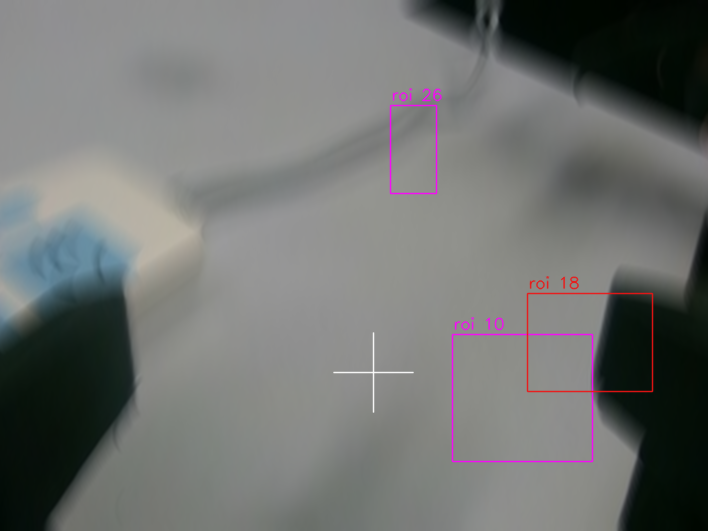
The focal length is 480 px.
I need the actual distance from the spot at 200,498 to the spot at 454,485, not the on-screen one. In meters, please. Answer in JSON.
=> {"result_m": 0.088}
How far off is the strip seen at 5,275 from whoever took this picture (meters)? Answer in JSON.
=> {"result_m": 0.149}
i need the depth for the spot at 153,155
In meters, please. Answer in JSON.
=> {"result_m": 0.259}
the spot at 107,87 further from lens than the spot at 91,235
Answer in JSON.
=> {"result": true}
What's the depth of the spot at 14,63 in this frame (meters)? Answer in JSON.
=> {"result_m": 0.285}
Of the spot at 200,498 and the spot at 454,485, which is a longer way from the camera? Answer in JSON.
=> {"result": "spot at 454,485"}
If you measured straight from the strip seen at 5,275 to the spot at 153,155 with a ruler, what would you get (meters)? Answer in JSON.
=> {"result_m": 0.127}
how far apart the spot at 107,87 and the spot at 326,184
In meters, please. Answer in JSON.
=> {"result_m": 0.155}
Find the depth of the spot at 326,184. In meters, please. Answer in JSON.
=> {"result_m": 0.282}
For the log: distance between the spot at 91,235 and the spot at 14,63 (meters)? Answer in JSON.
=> {"result_m": 0.200}
